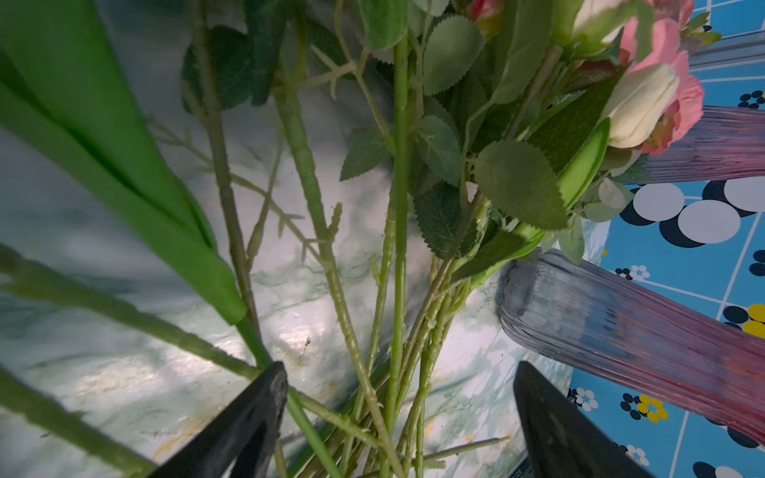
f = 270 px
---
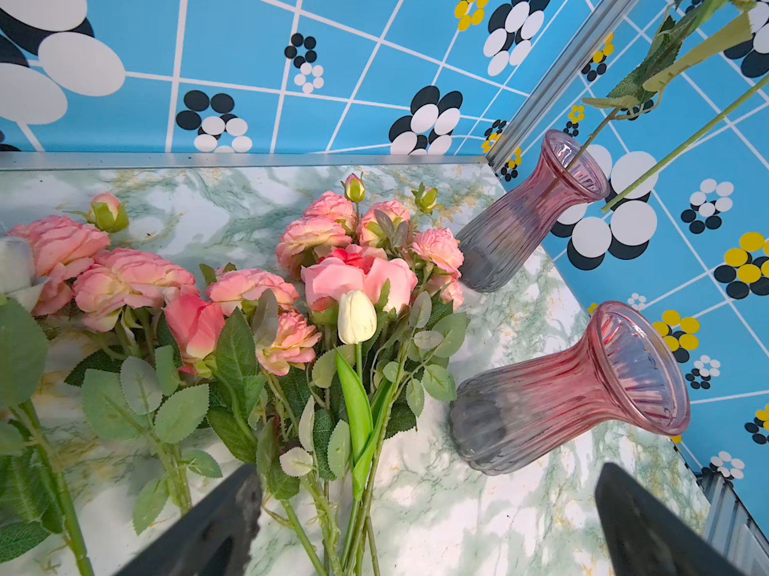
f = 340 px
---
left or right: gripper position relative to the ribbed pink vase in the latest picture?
left
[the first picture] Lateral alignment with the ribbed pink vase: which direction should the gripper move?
right
